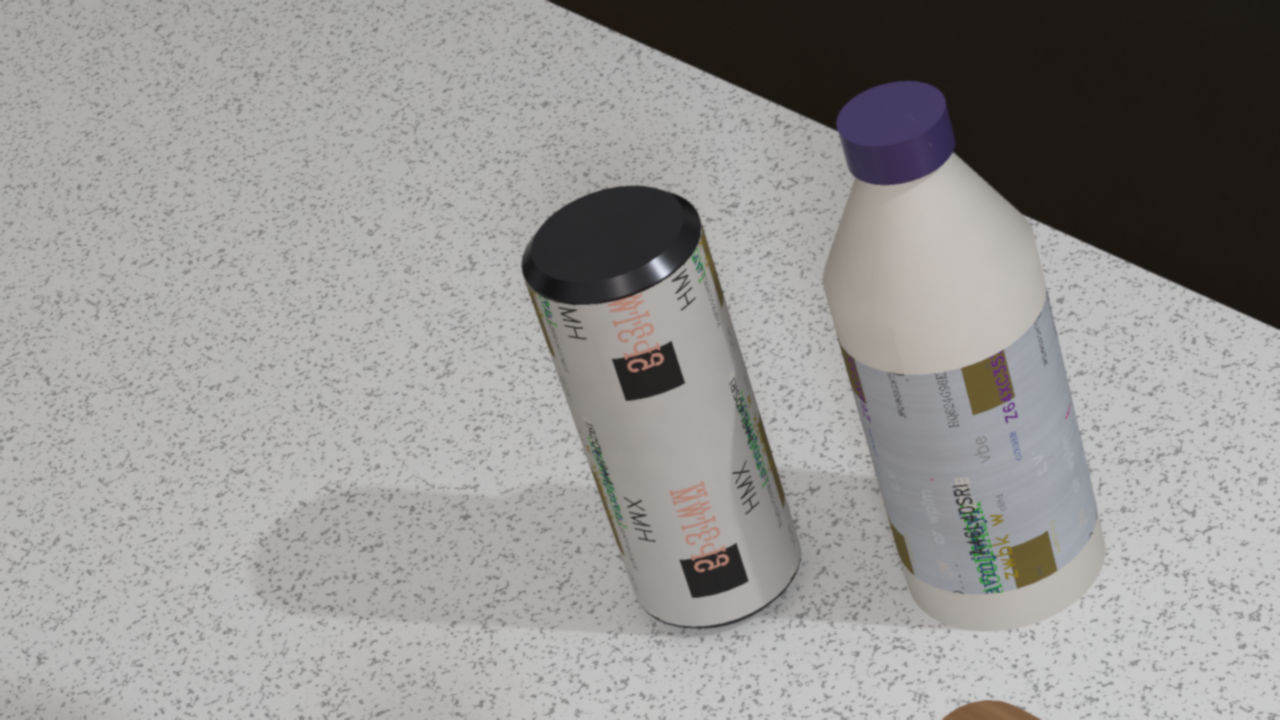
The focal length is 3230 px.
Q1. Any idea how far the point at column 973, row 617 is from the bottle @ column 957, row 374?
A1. 0.092 m.

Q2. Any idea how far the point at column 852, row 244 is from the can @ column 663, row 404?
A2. 0.077 m.

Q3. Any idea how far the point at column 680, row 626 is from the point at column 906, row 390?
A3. 0.125 m.

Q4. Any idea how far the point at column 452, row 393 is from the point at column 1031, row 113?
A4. 0.288 m.

